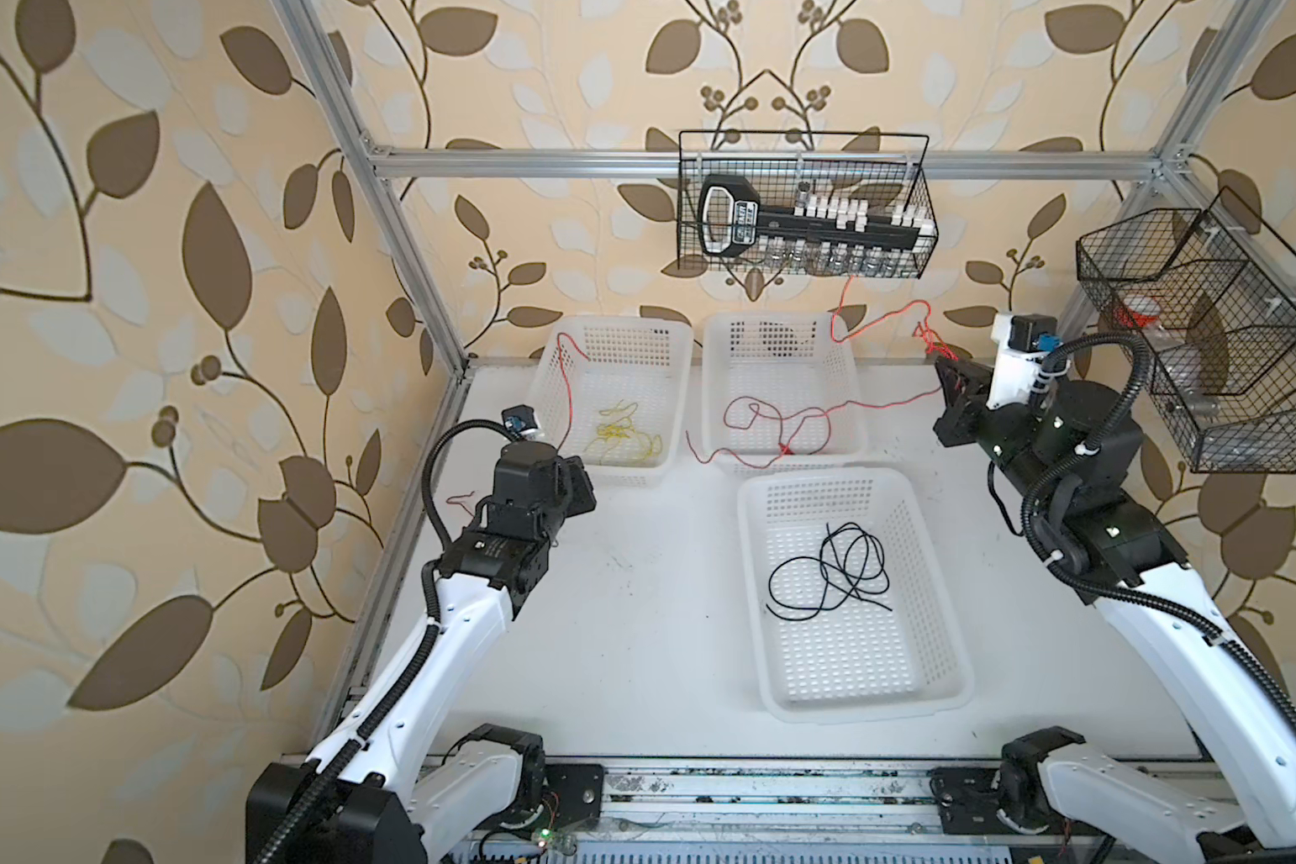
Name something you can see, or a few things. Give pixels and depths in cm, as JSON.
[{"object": "black cable", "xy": [848, 566], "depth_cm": 93.0}, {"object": "red capped item", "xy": [1138, 312], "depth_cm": 81.6}, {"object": "black tool with handle", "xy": [733, 220], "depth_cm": 85.3}]
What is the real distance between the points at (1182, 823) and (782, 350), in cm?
88.4
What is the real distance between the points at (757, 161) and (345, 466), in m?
0.76
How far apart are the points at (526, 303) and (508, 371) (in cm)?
15.6
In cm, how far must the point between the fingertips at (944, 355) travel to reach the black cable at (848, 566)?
38.2
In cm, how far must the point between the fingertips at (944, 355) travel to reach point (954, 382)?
3.5
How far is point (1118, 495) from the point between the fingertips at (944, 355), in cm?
22.5
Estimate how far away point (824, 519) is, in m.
0.98
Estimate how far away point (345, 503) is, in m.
0.92
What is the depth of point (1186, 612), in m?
0.45
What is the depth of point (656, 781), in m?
0.77
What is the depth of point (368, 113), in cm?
89.9
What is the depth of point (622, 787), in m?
0.76
